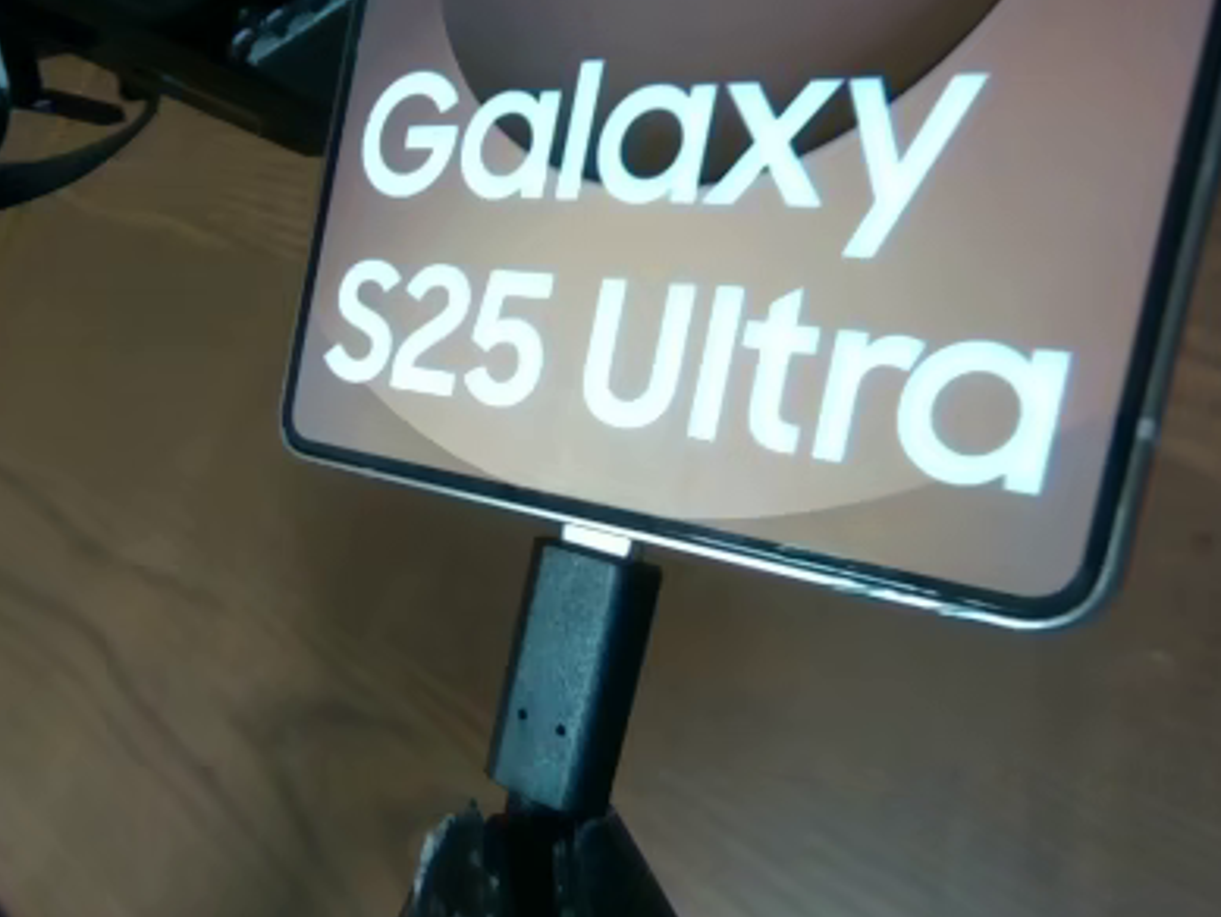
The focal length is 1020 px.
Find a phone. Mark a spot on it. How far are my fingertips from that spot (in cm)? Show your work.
Where the fingertips would meet: at (496, 897), depth ~ 9.5 cm
Phone: at (764, 211), depth ~ 7.7 cm
Forward = object depth - fingertip depth = 7.7 - 9.5 = -1.8 cm
Right of the fingertips ~ 2.0 cm
Down from the fingertips ~ -5.8 cm
Total distance = sqrt(forward**2 + right**2 + down**2) = sqrt((-1.8)**2 + 2.0**2 + (-5.8)**2) = 6.4 cm
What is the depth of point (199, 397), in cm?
56.9
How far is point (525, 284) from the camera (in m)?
0.084
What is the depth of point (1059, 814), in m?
0.279
